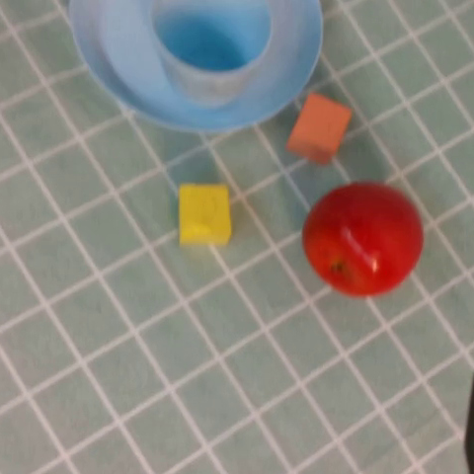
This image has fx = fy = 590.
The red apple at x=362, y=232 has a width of 3.2 inches.
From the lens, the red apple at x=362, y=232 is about 15.6 inches away.
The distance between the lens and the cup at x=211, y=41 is 17.9 inches.
